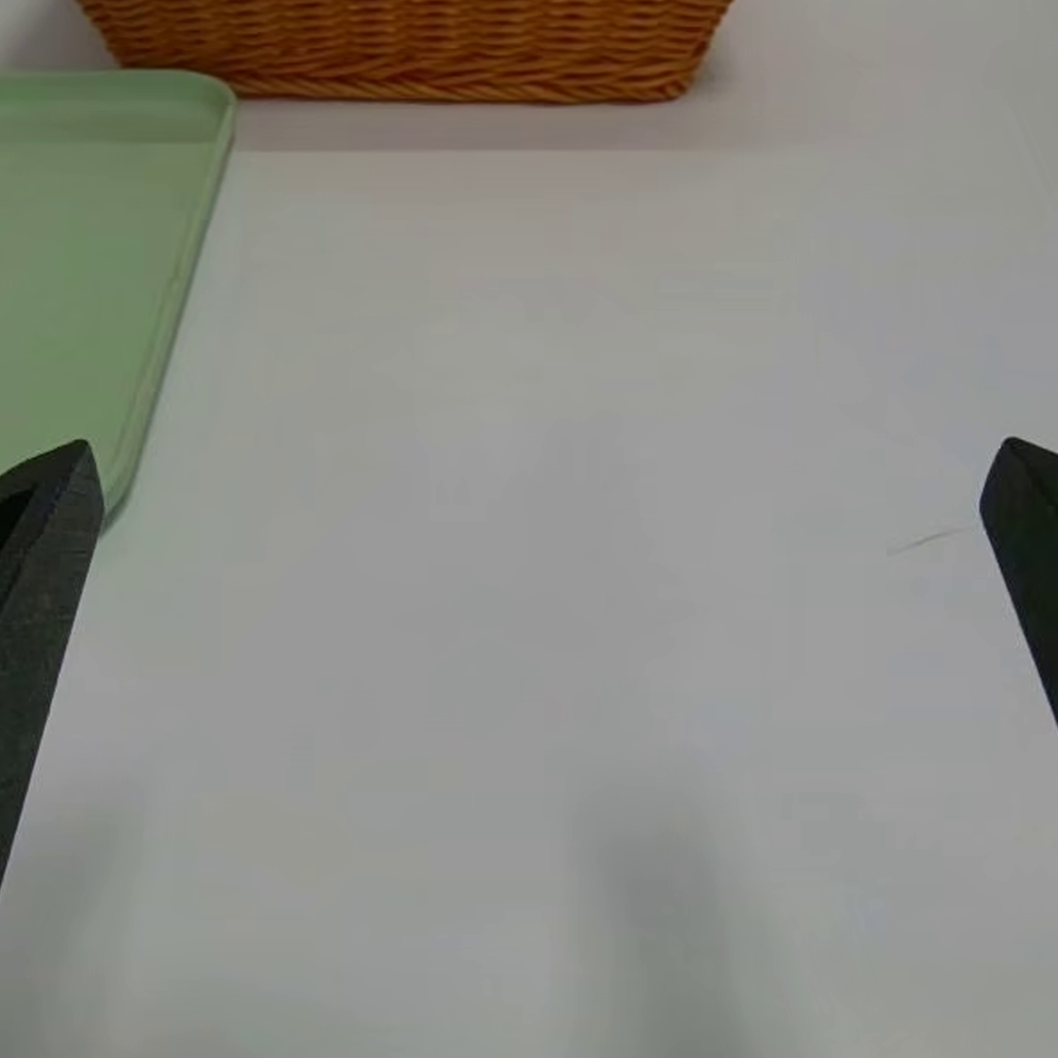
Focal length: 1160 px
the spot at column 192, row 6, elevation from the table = 1.5 inches
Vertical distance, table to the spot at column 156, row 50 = 0.7 inches
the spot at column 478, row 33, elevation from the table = 1.2 inches
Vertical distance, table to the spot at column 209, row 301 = 0.0 inches
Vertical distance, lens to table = 7.4 inches
